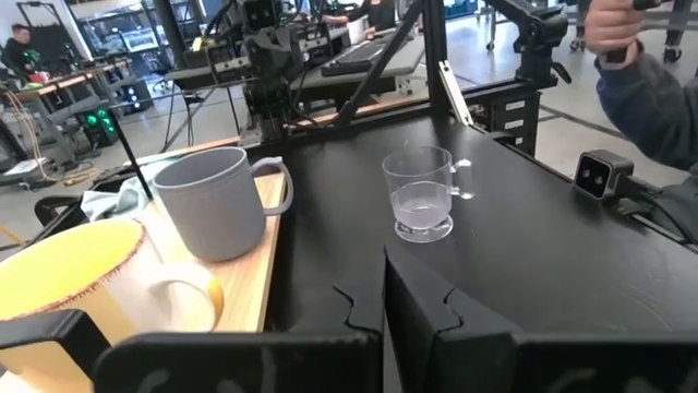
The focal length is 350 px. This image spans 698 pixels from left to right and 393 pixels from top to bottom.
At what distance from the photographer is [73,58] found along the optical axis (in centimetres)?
391.1

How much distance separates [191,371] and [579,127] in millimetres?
2957

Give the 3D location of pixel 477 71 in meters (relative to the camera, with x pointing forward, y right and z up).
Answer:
(3.113, 1.109, 1.136)

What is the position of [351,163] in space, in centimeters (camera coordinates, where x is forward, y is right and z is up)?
(59.8, 0.0, 6.2)

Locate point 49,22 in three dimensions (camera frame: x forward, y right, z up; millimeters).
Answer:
(3743, -3230, 1897)

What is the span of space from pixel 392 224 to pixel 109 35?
201.67 inches

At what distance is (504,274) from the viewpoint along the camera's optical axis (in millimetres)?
325

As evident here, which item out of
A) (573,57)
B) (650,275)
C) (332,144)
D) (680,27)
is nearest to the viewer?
(650,275)

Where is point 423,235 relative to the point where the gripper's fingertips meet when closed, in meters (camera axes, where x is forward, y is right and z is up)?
(0.280, 0.069, -0.020)

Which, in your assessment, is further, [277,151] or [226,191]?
[277,151]

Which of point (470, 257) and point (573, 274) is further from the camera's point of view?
point (470, 257)

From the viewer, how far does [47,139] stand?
357.0 centimetres

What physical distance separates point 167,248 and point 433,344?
38.3 centimetres

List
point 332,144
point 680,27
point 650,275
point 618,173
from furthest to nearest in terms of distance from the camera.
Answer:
point 680,27 → point 332,144 → point 618,173 → point 650,275

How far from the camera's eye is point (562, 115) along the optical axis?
2.715 m

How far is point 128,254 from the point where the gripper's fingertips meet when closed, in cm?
15.4

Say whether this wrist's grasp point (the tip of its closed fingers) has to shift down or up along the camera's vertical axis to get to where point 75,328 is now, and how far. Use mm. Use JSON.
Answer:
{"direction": "down", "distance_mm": 19}

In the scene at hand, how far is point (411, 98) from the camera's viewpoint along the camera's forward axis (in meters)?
0.842

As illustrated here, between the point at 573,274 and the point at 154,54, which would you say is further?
the point at 154,54

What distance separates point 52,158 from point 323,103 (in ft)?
12.691

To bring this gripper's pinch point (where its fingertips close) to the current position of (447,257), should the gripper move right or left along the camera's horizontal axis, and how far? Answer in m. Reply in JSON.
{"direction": "right", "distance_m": 0.087}

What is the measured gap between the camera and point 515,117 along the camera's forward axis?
0.803 meters

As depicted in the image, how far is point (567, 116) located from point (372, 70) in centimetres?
254.0

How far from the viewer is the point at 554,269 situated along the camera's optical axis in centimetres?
32.1

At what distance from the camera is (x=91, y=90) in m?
3.969

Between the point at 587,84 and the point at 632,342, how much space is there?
13.136 ft

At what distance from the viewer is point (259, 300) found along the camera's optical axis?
0.299 metres
